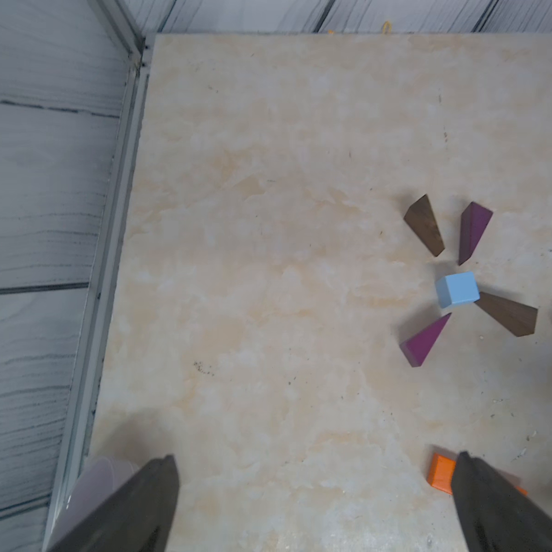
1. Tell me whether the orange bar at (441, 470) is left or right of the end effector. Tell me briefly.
Right, I think.
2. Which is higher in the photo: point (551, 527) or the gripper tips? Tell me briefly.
In the photo, the gripper tips appear higher than point (551, 527).
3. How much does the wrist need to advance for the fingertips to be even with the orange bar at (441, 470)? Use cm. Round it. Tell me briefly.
Around 14 centimetres forward.
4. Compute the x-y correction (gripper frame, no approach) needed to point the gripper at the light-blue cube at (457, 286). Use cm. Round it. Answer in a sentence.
The gripper should go 16 centimetres to the right and 5 centimetres down.
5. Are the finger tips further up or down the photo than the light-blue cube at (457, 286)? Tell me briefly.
The finger tips are further down in the photo.
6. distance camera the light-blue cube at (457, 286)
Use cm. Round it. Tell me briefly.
Its depth is about 33 centimetres.
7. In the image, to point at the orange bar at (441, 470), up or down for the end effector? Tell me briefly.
Down, in its own frame.
